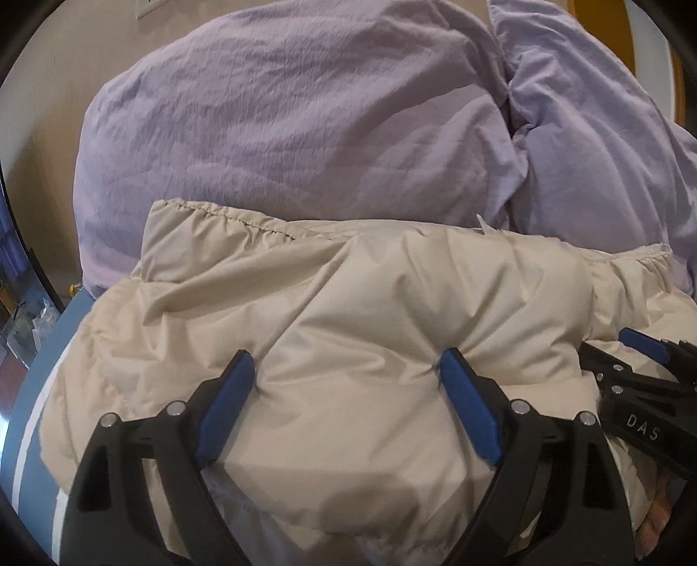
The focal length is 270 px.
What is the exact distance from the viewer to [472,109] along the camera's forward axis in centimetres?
19.4

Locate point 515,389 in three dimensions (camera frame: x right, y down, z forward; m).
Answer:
(0.074, 0.046, 0.094)

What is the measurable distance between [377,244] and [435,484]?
10.3 cm

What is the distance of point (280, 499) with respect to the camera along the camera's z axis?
0.068 m

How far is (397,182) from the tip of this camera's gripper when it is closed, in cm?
14.2

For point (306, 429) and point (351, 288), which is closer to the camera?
point (306, 429)

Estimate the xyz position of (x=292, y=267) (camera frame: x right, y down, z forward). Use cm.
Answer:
(-2.7, -0.8, 13.2)

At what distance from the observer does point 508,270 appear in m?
0.107

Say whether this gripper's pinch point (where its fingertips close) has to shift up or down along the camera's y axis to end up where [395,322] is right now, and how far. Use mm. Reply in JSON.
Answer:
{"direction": "up", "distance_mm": 19}

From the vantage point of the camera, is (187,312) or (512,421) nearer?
(512,421)

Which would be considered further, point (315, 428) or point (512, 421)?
point (315, 428)

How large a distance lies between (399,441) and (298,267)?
0.092 metres

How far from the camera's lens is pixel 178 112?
0.553ft

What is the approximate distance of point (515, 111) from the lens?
0.200m

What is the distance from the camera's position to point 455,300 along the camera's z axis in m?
0.108

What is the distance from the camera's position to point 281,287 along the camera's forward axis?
0.438 feet

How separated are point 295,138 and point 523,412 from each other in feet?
0.696

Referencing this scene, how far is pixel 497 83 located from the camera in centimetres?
19.4

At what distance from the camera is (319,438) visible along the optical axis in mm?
83

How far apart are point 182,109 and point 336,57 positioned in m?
0.142

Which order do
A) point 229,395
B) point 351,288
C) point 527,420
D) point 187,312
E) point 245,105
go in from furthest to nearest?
point 245,105, point 187,312, point 351,288, point 229,395, point 527,420

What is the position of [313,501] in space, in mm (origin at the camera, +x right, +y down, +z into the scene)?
(-12, 74, 68)

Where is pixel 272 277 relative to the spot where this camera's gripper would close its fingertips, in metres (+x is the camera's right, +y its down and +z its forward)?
(-0.037, -0.038, 0.001)

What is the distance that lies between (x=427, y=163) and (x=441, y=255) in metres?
0.123

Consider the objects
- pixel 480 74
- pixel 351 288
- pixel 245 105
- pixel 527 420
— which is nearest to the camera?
pixel 527 420

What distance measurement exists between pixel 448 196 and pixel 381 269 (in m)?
0.147

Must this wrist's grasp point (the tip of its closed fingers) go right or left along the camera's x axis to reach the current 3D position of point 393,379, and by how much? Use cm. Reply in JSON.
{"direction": "right", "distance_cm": 1.9}
